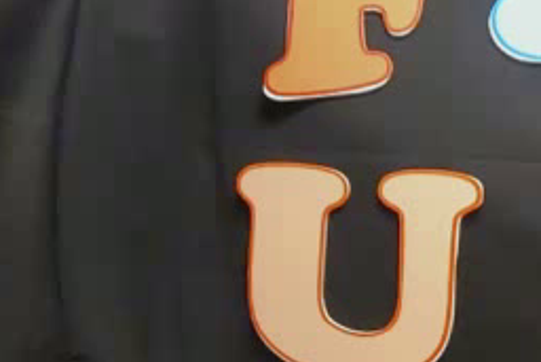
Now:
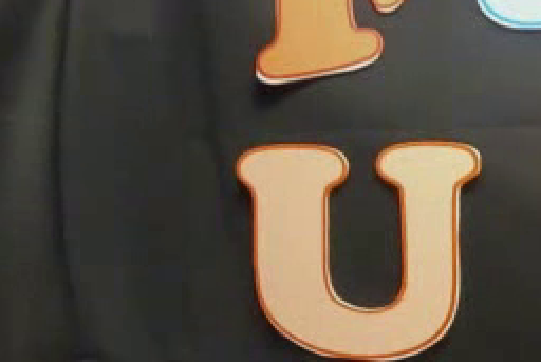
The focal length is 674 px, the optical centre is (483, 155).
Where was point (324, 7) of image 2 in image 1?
[336, 26]
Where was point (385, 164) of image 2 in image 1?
[387, 189]
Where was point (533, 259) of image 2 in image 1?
[529, 292]
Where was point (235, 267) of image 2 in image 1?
[229, 281]
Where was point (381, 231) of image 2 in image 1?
[378, 255]
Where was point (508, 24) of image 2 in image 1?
[519, 56]
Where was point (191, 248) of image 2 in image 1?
[185, 257]
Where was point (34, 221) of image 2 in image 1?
[29, 221]
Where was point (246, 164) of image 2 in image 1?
[246, 179]
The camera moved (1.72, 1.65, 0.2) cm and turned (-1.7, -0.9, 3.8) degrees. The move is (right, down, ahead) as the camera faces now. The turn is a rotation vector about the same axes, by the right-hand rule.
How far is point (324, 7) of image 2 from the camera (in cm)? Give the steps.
In image 1: (336, 26)
Lens distortion: too large to triangulate
Estimated depth ≈ 82.4 cm
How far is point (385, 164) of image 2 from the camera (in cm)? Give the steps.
In image 1: (387, 189)
Lens distortion: small
Without the rotation = (387, 189) rotated by (1.7, 0.9, -3.8) degrees = (400, 175)
Parallax in x = 400 − 385 = 15 px
Pixels from centre = 400 − 483 = -83 px
Depth = (focal length × move right − pixels from centre × move ahead) ÷ parallax = (674 × 1.72 − (-83) × 0.2) ÷ 15 = (1159.28 − (-16.6)) ÷ 15 = 1175.88 ÷ 15 = 78.4 cm
